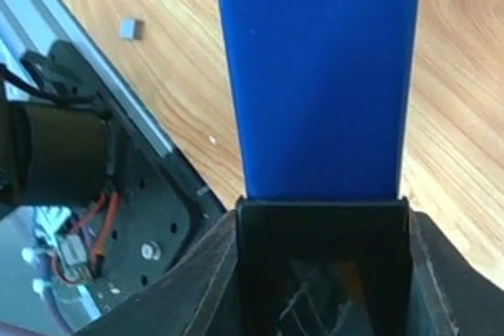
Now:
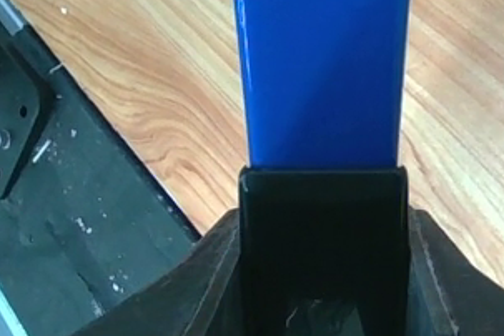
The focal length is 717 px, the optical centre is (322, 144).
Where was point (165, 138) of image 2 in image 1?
hidden
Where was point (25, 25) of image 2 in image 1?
[174, 149]
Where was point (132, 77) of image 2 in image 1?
hidden
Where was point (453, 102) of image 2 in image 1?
out of view
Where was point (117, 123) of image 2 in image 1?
hidden
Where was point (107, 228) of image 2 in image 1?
out of view
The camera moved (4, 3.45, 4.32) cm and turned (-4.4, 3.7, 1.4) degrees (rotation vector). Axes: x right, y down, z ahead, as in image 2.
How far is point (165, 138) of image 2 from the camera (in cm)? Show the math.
In image 1: hidden, so can't triangulate
Estimated depth ≈ 30.8 cm
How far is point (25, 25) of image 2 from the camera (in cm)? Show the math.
In image 1: (174, 149)
Lens distortion: small
Without the rotation = (174, 149) rotated by (4.4, -3.7, -1.4) degrees = (124, 98)
Parallax in x = 124 - 25 = 99 px
Pixels from centre = 124 - 322 = -198 px
Depth = (focal length × move right - pixels from centre × move ahead) / parallax = (717 × 4 - (-198) × 4.32) / 99 = (2868 - (-855.36)) / 99 = 3723.36 / 99 = 37.6 cm
